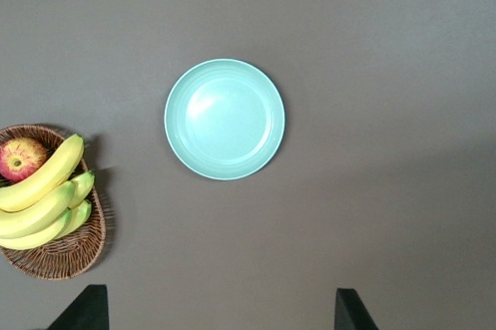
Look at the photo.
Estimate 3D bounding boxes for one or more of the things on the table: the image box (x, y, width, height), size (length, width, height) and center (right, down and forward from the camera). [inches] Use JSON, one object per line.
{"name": "turquoise plate", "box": [165, 59, 119, 121], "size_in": [7.6, 7.5, 0.8], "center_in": [-1.5, -2.9, 25.7]}

